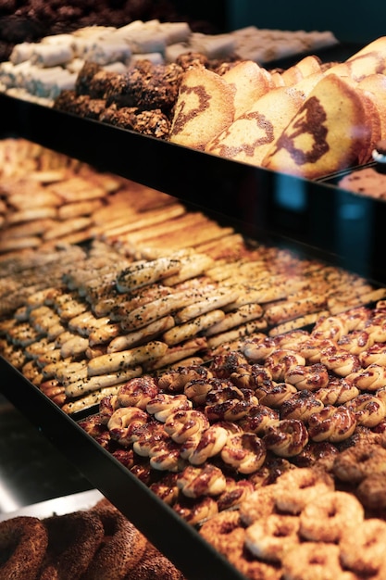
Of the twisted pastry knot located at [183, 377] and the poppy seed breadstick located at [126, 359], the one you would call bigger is the poppy seed breadstick.
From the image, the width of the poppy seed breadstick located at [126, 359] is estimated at 0.02 metres.
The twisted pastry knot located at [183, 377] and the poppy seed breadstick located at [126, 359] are 0.11 metres apart.
